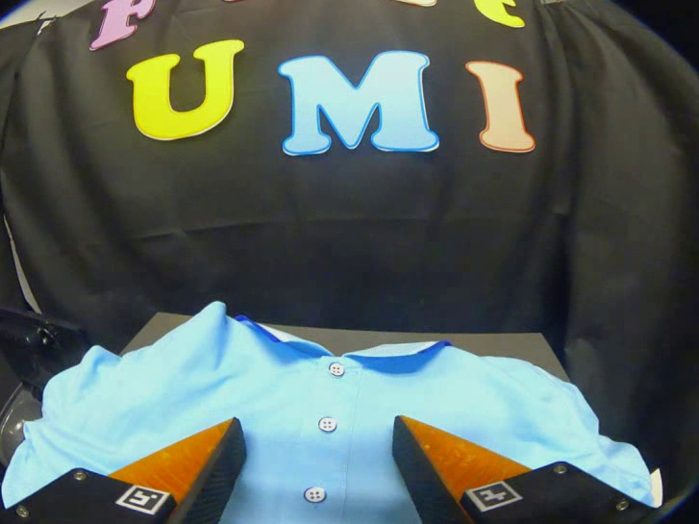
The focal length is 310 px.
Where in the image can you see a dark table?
(518,345)

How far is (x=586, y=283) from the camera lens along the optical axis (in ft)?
1.962

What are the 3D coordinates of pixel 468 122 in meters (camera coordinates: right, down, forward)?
(0.276, -0.372, 0.620)

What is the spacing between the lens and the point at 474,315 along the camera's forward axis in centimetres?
80.7

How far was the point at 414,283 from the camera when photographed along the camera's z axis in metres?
0.781

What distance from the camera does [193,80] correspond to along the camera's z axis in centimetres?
59.4

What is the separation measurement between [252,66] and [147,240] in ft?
1.914

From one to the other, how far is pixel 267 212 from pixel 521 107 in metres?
0.700

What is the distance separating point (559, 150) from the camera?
611mm

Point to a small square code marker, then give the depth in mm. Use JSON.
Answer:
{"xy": [143, 499], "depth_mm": 48}

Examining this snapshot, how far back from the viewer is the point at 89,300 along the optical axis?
2.288 ft

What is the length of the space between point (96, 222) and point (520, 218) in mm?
1108

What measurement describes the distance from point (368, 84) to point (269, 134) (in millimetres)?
267

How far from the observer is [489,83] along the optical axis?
1.888 ft

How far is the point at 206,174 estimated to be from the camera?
0.690 m

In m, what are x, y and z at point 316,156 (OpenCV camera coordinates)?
(-0.071, -0.281, 0.685)

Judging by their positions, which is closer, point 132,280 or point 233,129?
point 233,129

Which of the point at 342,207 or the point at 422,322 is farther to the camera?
the point at 422,322
